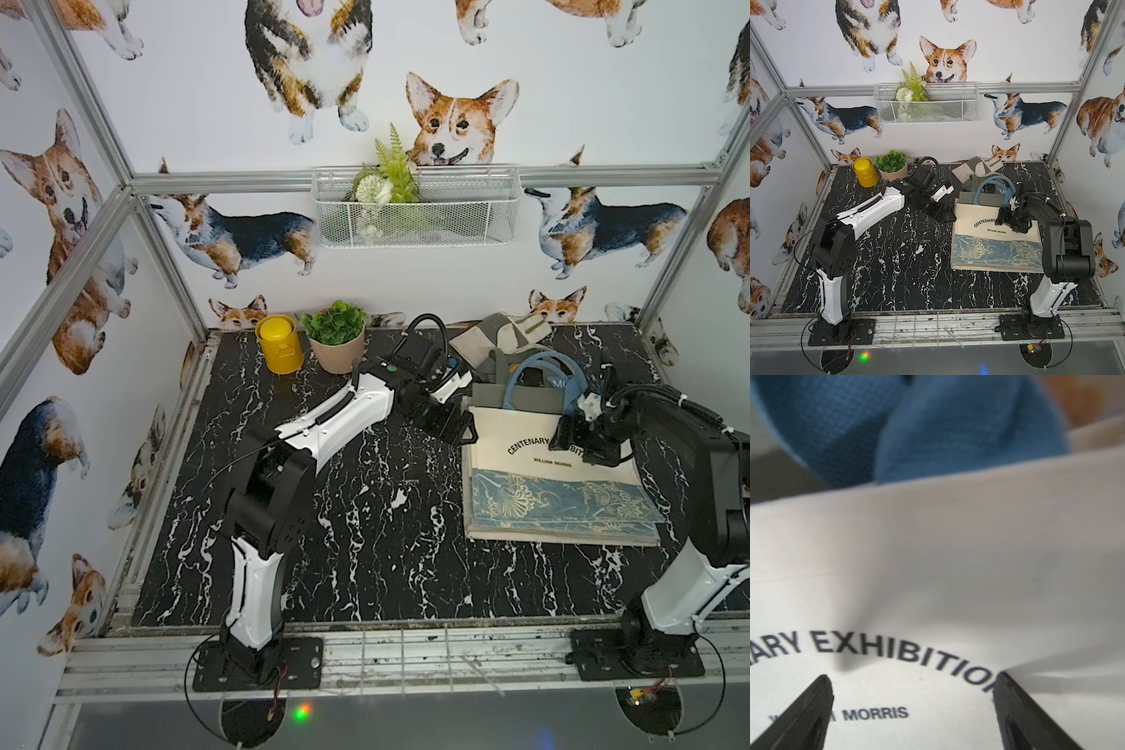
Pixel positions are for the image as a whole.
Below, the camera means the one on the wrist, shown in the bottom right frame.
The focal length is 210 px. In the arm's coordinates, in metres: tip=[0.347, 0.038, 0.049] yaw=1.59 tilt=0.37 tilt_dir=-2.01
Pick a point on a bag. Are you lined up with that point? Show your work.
Bag: pixel (946, 586)
Going straight down, the gripper lands at: (915, 684)
Gap right in the picture ≈ 0.011 m
Gap up in the picture ≈ 0.045 m
Picture right, in the arm's axes = (cos(yaw), sin(yaw)) = (cos(1.59), sin(1.59)) = (-0.019, 1.000)
Picture up, in the arm's axes = (-sin(yaw), cos(yaw)) = (-1.000, -0.019)
Move = gap right × picture right + gap up × picture up = 0.011 × (-0.019, 1.000) + 0.045 × (-1.000, -0.019) = (-0.045, 0.010) m
Goal = tip + move = (0.347, 0.038) + (-0.045, 0.010) = (0.302, 0.048) m
Distance to move = √((-0.045)² + 0.010²) = 0.046 m
Lined up (within 0.02 m)? 0.046 ≥ 0.02, so no
